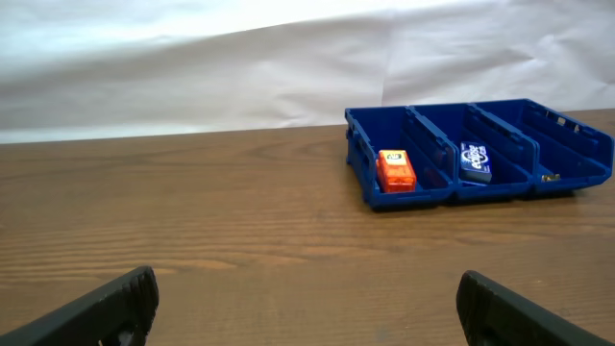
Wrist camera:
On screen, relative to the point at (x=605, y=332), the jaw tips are higher.
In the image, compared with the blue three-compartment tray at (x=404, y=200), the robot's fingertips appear lower.
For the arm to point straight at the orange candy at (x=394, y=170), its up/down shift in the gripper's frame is 9cm down.
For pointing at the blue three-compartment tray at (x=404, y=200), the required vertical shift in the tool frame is down.
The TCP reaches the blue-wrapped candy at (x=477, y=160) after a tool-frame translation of 20cm to the right, 9cm down and 30cm forward.
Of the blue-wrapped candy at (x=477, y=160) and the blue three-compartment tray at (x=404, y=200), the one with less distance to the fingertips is the blue three-compartment tray.
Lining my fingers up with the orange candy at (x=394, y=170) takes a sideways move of 10cm to the right.
